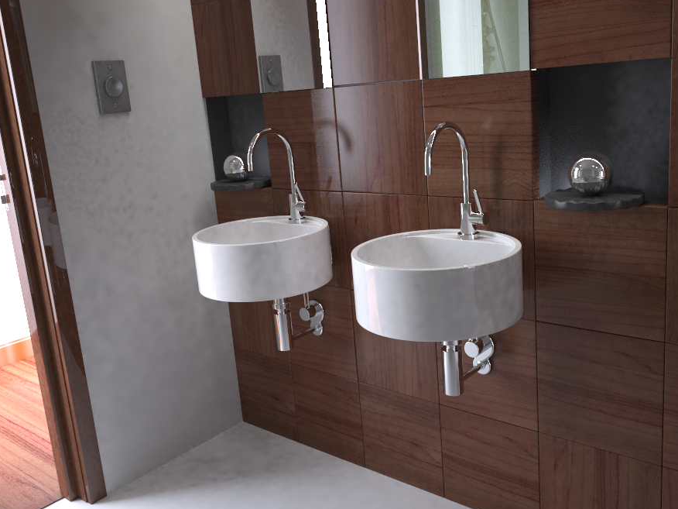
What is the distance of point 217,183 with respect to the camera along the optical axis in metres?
2.39

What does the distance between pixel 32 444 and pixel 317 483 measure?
1.21 m

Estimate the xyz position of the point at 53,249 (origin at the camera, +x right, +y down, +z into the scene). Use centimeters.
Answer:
(-87, -2, 210)

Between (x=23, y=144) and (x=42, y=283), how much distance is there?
17.0 inches

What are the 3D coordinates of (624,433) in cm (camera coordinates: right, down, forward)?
(71, 44, 170)

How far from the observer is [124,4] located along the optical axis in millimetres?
2193

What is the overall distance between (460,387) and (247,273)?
66cm

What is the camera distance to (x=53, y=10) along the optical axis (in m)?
2.03

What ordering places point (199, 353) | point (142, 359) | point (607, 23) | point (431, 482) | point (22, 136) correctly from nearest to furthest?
1. point (607, 23)
2. point (22, 136)
3. point (431, 482)
4. point (142, 359)
5. point (199, 353)

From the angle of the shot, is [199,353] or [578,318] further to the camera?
[199,353]

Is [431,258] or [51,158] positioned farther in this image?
[51,158]

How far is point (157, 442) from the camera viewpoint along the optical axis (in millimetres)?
2459

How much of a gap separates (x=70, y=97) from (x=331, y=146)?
812mm

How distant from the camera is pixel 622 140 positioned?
65.0 inches

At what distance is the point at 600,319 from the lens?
5.49ft

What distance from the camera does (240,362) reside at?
268 centimetres

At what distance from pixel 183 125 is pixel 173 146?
9cm

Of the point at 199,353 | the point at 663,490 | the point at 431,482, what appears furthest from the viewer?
the point at 199,353

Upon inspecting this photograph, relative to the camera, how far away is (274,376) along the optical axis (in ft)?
8.40

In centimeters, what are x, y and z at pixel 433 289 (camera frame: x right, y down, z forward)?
(21, 8, 150)

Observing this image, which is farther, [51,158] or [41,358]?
[41,358]

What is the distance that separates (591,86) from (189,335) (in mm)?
1608

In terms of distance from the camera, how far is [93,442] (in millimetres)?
2264
